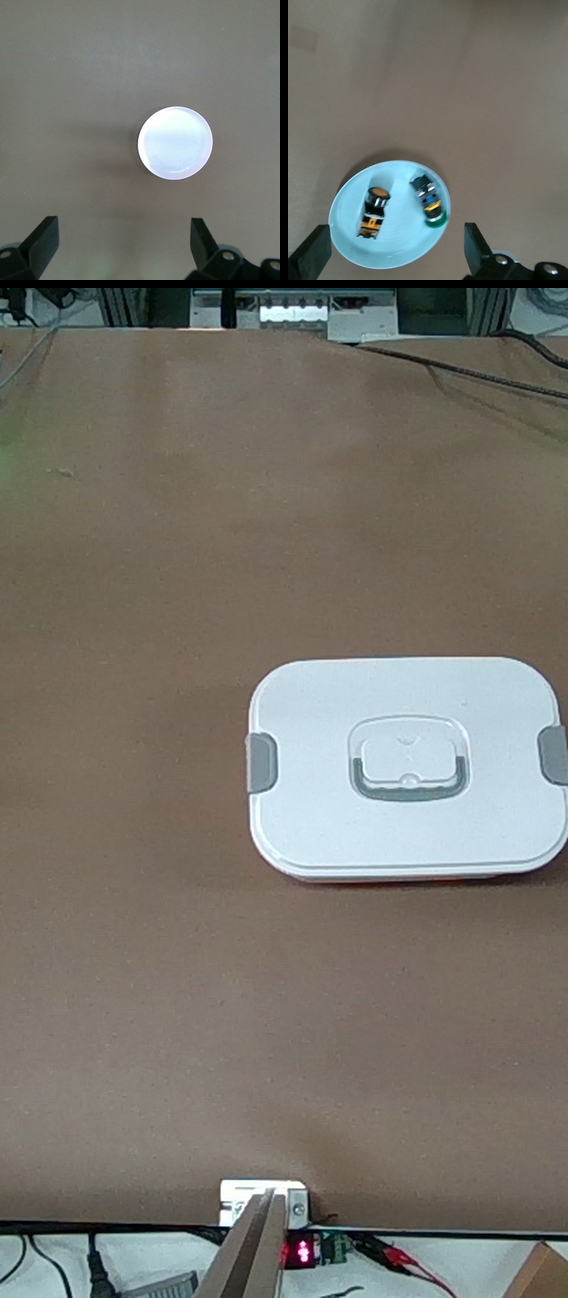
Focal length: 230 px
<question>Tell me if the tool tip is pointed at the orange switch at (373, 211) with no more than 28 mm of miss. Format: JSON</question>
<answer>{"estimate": false}</answer>
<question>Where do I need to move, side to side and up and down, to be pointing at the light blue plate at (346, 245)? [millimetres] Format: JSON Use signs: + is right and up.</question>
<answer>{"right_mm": -93, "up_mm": -113}</answer>
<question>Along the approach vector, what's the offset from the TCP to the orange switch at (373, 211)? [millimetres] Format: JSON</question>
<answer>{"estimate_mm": 143}</answer>
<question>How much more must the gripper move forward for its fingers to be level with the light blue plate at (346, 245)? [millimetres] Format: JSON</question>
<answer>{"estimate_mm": 175}</answer>
